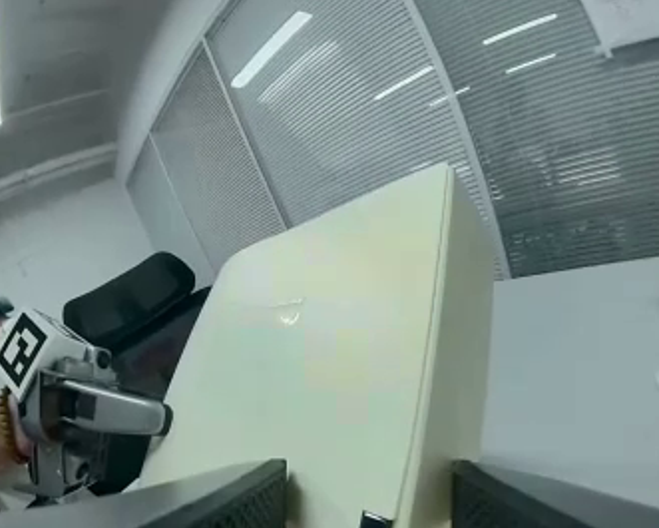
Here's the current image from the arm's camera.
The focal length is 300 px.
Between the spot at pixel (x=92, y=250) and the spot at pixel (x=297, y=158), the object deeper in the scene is the spot at pixel (x=92, y=250).
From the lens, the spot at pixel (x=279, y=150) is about 1.57 metres away.
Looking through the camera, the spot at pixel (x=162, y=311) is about 0.73 metres away.
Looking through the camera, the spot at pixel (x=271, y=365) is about 0.12 metres away.
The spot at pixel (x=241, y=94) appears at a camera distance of 1.59 metres.
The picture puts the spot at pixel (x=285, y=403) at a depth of 0.11 metres.
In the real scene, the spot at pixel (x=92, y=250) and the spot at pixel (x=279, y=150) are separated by 2.59 metres, point to point.
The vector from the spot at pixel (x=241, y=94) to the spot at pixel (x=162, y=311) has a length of 1.35 metres.
